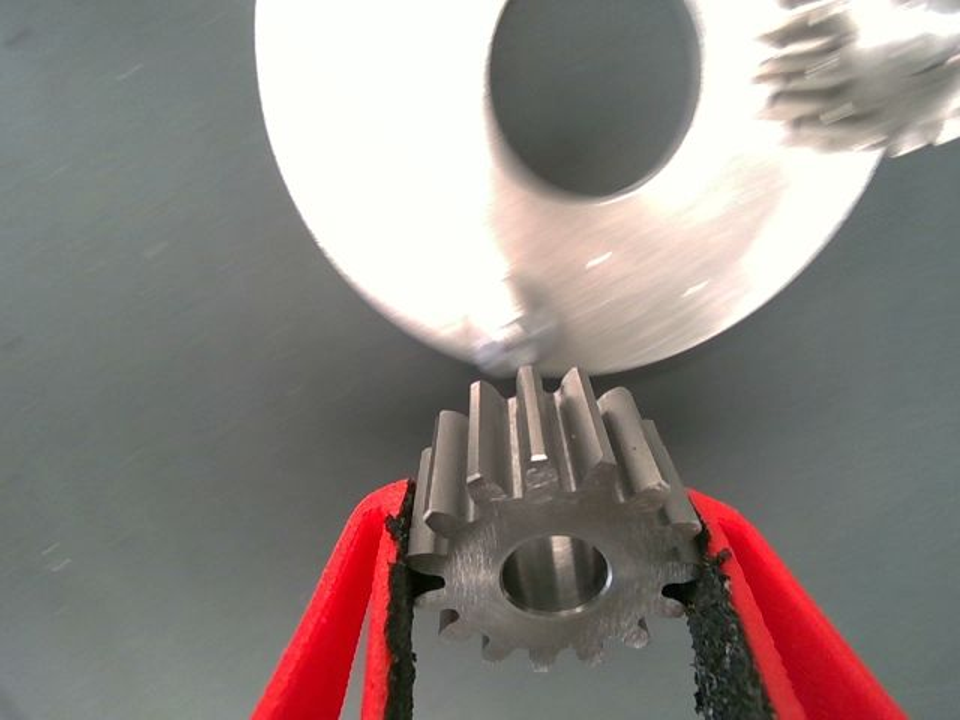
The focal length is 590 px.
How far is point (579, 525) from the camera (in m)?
0.078
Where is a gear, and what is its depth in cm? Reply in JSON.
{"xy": [555, 525], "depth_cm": 7.8}
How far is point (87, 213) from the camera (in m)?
0.129
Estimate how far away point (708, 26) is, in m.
0.121
